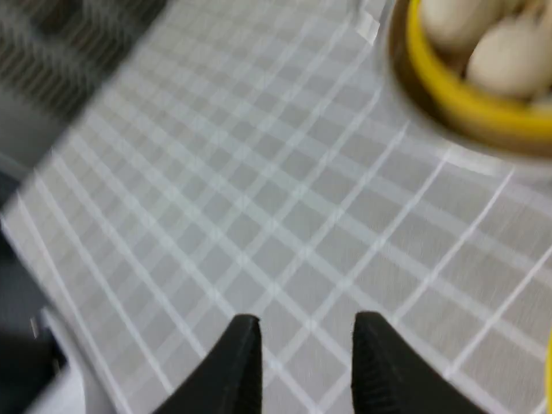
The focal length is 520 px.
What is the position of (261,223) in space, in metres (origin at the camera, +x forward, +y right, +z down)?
(0.450, -0.013, 0.015)

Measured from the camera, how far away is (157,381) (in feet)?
1.420

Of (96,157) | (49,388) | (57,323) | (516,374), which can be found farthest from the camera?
(96,157)

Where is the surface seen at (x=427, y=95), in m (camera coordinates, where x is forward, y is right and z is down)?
(0.340, 0.099, -0.073)

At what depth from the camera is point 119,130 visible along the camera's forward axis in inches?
26.31

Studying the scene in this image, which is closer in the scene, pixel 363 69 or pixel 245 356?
pixel 245 356

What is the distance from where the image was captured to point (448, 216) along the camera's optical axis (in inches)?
13.92

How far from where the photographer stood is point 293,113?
0.498 metres

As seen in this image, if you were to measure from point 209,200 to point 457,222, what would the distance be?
24.3cm

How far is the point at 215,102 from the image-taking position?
1.902ft

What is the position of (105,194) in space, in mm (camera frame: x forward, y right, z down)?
(613, -198, -15)

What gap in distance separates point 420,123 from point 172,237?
0.898ft

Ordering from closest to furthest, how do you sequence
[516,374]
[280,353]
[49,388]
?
[516,374] < [280,353] < [49,388]

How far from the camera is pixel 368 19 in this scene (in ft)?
1.656

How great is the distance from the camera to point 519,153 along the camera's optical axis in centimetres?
29.0

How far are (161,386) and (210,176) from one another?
0.662ft

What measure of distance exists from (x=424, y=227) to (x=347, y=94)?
0.164 meters

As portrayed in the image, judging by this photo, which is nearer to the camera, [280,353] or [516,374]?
[516,374]

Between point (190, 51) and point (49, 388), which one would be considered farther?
point (190, 51)

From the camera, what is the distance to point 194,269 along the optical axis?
46.9 cm

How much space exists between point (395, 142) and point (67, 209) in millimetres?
424

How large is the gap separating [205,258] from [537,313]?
0.274m

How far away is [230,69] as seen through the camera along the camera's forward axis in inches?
23.44
